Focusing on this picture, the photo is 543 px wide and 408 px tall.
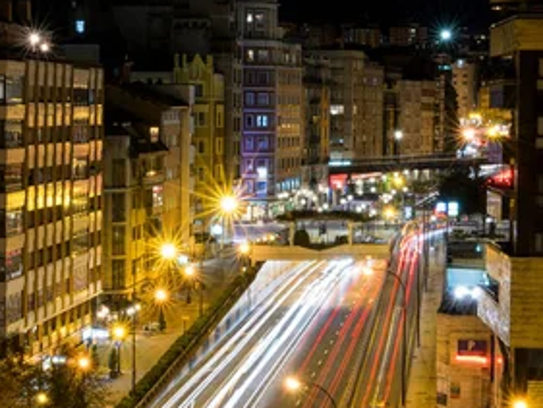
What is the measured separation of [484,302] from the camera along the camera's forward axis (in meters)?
74.9

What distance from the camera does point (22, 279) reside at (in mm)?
78388

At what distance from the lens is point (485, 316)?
74368 millimetres

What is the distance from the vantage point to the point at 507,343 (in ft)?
223

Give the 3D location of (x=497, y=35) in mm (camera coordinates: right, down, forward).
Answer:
(9583, -7132, 71669)

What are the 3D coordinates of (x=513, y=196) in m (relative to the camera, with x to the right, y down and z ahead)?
(9.87, -0.31, 69.02)

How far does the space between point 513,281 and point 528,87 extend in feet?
25.3

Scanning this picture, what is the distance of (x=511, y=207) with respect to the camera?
7008 cm

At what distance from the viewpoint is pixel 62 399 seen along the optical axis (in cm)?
6659

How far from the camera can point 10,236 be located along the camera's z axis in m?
76.5

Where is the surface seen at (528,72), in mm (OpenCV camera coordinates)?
(10204, -5220, 67164)

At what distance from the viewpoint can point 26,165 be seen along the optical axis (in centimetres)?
7903

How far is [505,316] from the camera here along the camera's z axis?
68.7m
